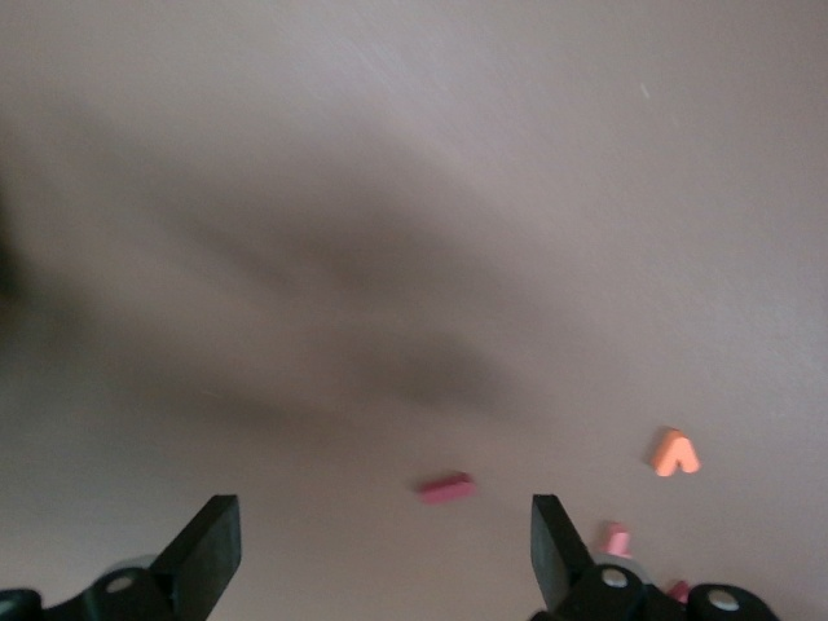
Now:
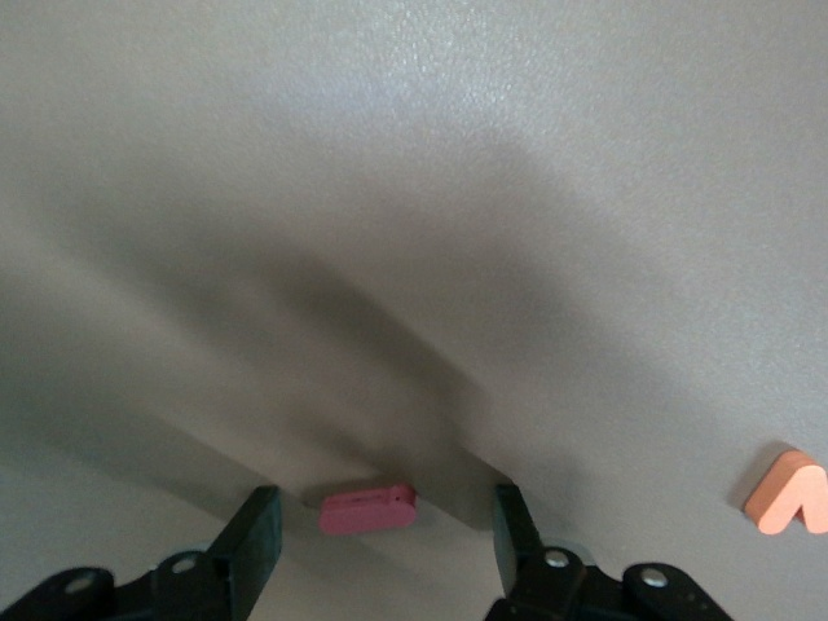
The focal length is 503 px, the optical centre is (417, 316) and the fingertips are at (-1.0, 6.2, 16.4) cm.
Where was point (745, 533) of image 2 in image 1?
[652, 477]
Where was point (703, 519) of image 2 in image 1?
[628, 472]
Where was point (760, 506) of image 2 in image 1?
[657, 461]
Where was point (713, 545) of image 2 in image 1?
[636, 485]
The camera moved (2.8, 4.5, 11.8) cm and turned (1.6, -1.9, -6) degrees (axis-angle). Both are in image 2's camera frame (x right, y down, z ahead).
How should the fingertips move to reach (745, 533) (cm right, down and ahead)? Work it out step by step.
Match in image 1: (652, 477)
Lens distortion: small
With the camera's turn undone = (652, 477) rotated by (-1.6, 1.9, 6) degrees = (656, 521)
Parallax in x = 656 - 745 = -89 px
Pixels from centre = 656 - 417 = 239 px
Depth = (focal length · move right - pixels from centre · move ahead) / parallax = (503 · 2.8 - 239 · 11.8) / (-89) = (1408.4 - 2820.2) / (-89) = -1411.8 / (-89) = 15.9 cm
Right of the camera = (x - centre x) · depth / focal length = (745 - 417) · 15.9 / 503 = 10.4 cm
Down from the camera = (y - centre y) · depth / focal length = (533 - 316) · 15.9 / 503 = 6.9 cm
From the fingertips = (right, down, depth) - fingertips = (10.4, 6.9, 15.9) - (-1.0, 6.2, 16.4) = (11.4, 0.7, -0.5) cm
Would closing now pinch that exact spot? no
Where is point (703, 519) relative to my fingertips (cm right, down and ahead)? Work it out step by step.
Match in image 1: (628, 472)
Lens distortion: small
With the camera's turn undone = (628, 472) rotated by (-1.6, 1.9, 6) degrees = (631, 513)
Parallax in x = 631 - 703 = -72 px
Pixels from centre = 631 - 417 = 214 px
Depth = (focal length · move right - pixels from centre · move ahead) / parallax = (503 · 2.8 - 214 · 11.8) / (-72) = (1408.4 - 2525.2) / (-72) = -1116.8 / (-72) = 15.5 cm
Right of the camera ≈ 8.9 cm
Down from the camera ≈ 6.4 cm
From the fingertips = (right, down, depth) - fingertips = (8.9, 6.4, 15.5) - (-1.0, 6.2, 16.4) = (9.9, 0.2, -0.9) cm
Would closing now pinch that exact spot? no
